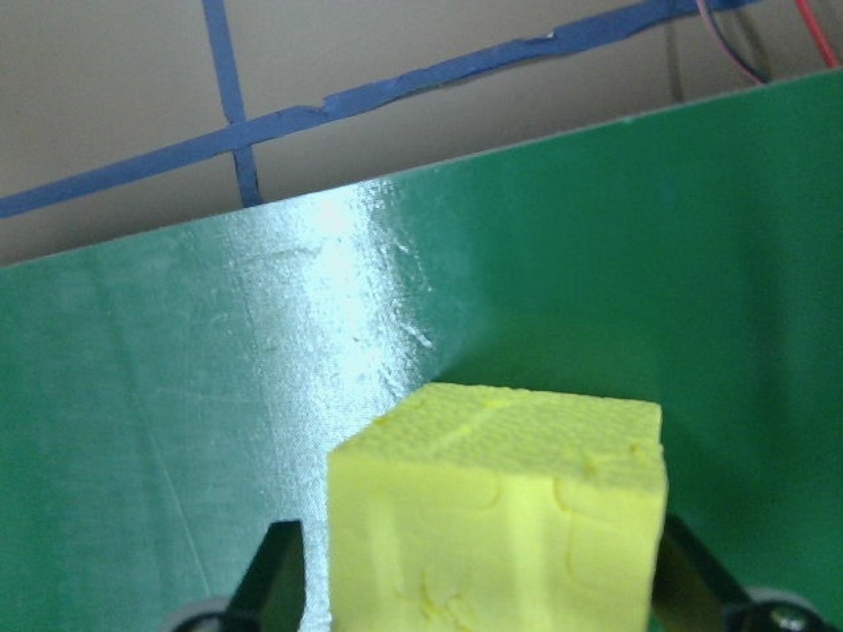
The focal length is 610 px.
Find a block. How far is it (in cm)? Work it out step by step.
Location: (509, 519)
Edge pixels: (327, 507), (665, 507)
Span in the image = 665 - 327 = 338 px
True span ≈ 6.3 cm
Depth = focal length * true span / span in the image = 610 * 6.3 / 338 = 11.4 cm
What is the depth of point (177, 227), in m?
0.180
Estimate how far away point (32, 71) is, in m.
0.281
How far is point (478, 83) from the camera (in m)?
0.214
